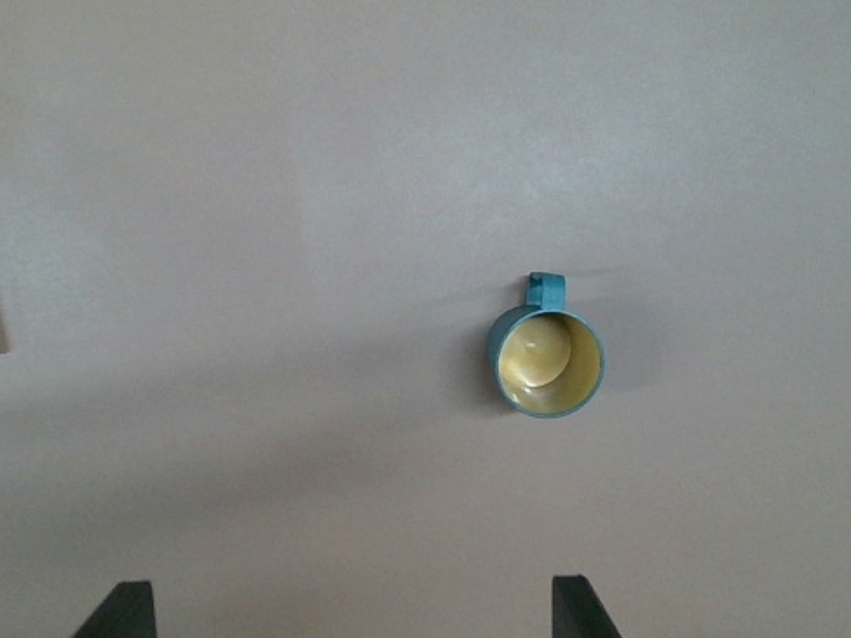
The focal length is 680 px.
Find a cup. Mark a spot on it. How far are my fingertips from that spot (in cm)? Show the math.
Where the fingertips would meet: pixel (357, 588), depth ≈ 16.4 cm
Cup: pixel (543, 349), depth ≈ 59.5 cm
Ahead = object depth - fingertip depth = 59.5 - 16.4 = 43.1 cm
Right of the fingertips ≈ 13.5 cm
Down from the fingertips ≈ -5.4 cm
Straight-line distance = √(ahead² + right² + down²) = √(43.1² + 13.5² + (-5.4)²) = 45.5 cm
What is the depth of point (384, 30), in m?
0.564
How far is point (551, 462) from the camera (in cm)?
61.3
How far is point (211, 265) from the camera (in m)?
0.599
